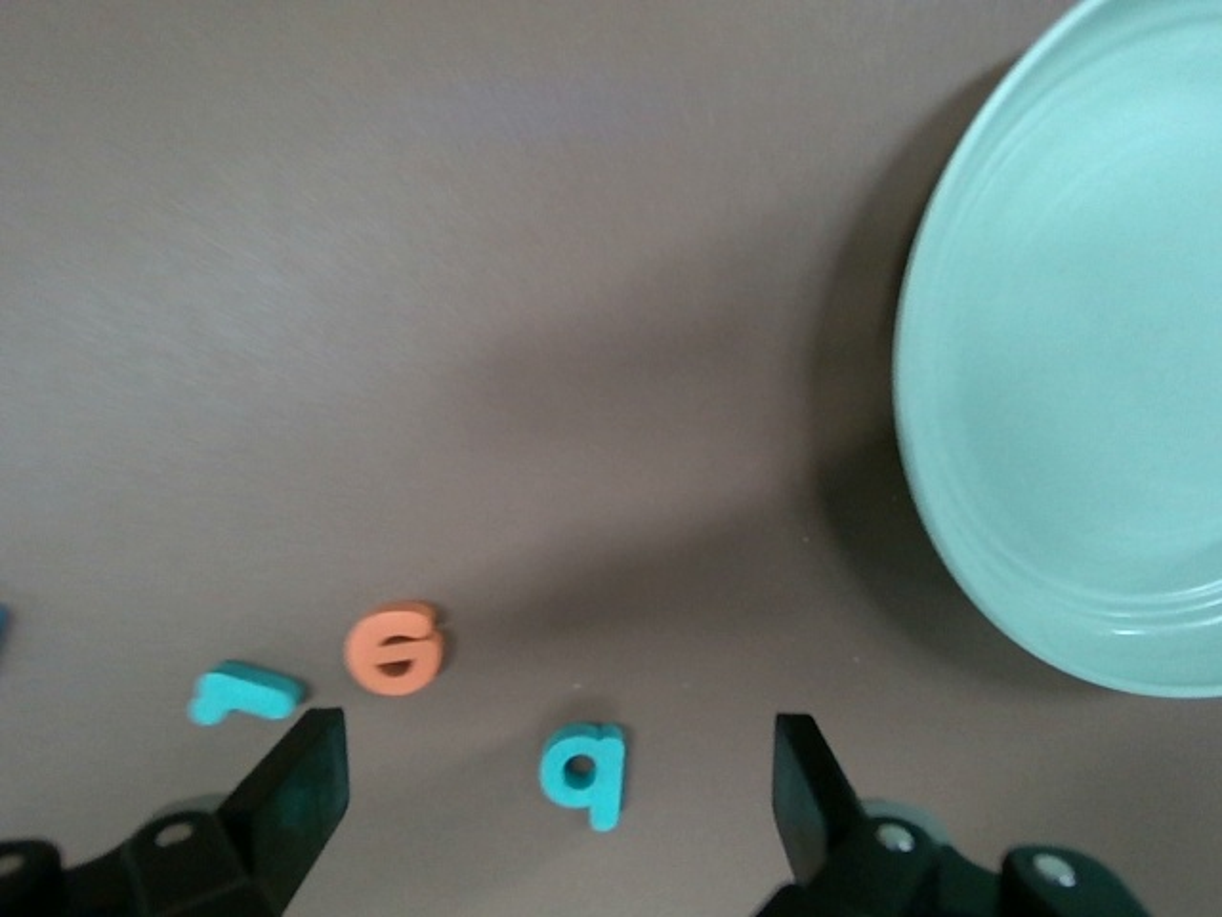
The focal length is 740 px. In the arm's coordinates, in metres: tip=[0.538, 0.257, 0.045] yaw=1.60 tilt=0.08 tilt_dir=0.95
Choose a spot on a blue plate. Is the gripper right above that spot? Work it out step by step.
Blue plate: pixel (1058, 339)
Where the gripper would land: (565, 632)
Error right in the picture ≈ 0.140 m
Error up in the picture ≈ 0.085 m
Picture right, in the arm's axes = (cos(yaw), sin(yaw)) = (cos(1.60), sin(1.60)) = (-0.029, 1.000)
Picture up, in the arm's axes = (-sin(yaw), cos(yaw)) = (-1.000, -0.029)
Move = error right × picture right + error up × picture up = 0.140 × (-0.029, 1.000) + 0.085 × (-1.000, -0.029) = (-0.089, 0.138) m
Target = tip + move = (0.538, 0.257) + (-0.089, 0.138) = (0.449, 0.395) m
Length of the move = √((-0.089)² + 0.138²) = 0.164 m
Lined up (within 0.02 m)? 0.164 ≥ 0.02, so no
